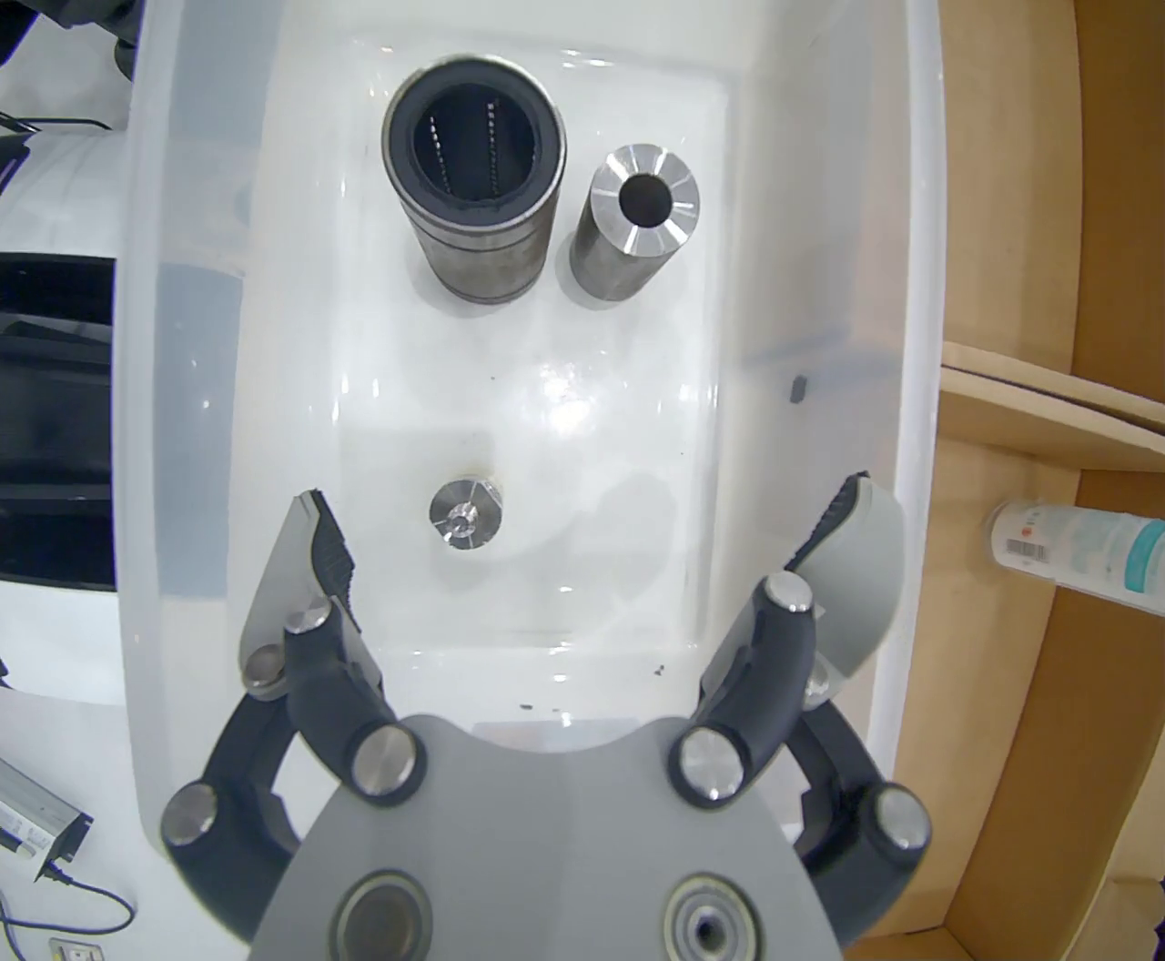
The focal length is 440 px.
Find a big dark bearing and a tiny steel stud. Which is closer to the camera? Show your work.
Big dark bearing: pixel (472, 208), depth: about 12.1 cm
Tiny steel stud: pixel (464, 514), depth: about 15.4 cm
Comparison: 12.1 < 15.4
Answer: big dark bearing
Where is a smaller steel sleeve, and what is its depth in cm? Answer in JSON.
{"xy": [631, 224], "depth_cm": 14.3}
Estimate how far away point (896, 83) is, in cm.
10.9
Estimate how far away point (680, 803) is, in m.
0.054
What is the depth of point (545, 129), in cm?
12.0
